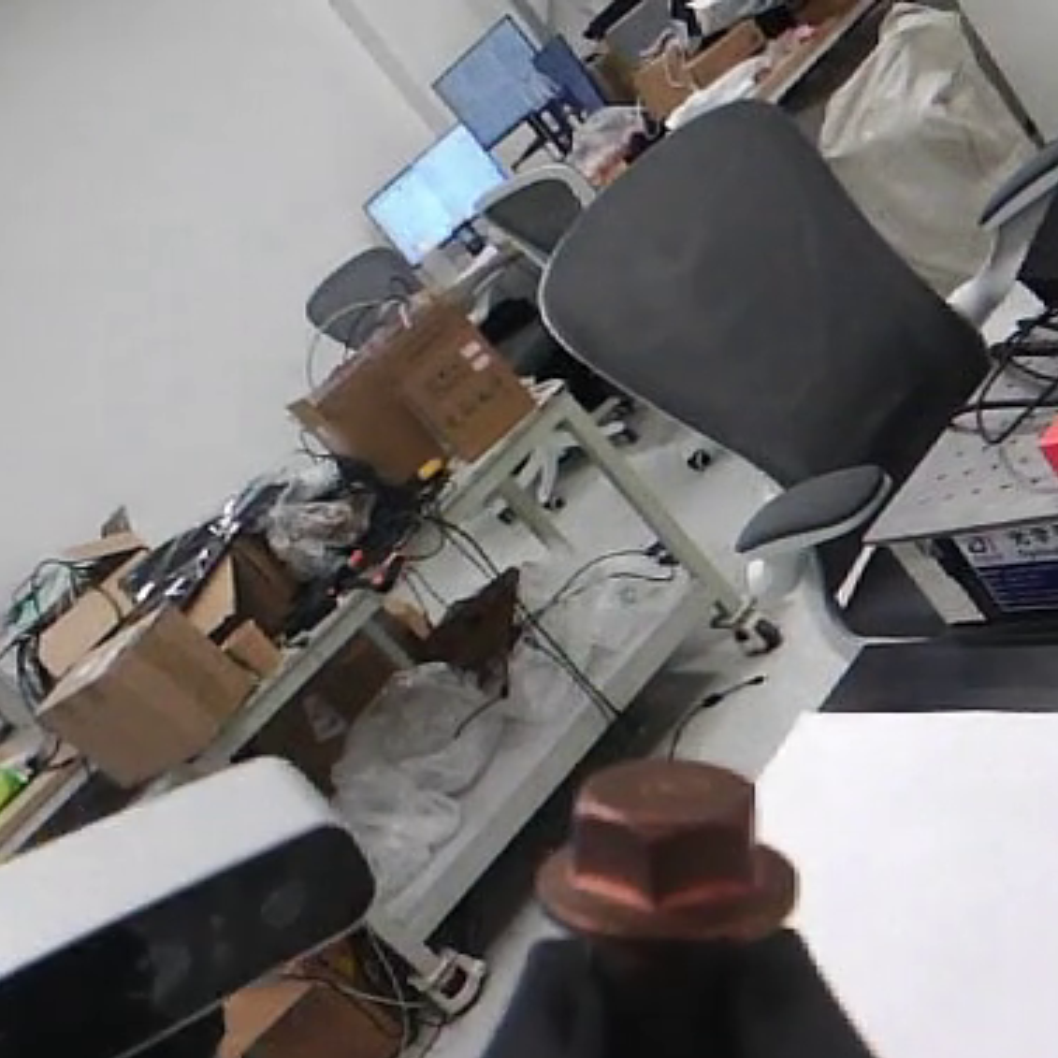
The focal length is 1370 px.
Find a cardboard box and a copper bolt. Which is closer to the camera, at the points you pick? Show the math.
Cardboard box: at (158, 688), depth ≈ 212.6 cm
Copper bolt: at (663, 862), depth ≈ 9.8 cm
Comparison: 9.8 < 212.6
Closer to the camera: copper bolt
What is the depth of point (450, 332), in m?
2.565
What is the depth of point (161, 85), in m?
3.616
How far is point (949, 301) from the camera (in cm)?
189.6
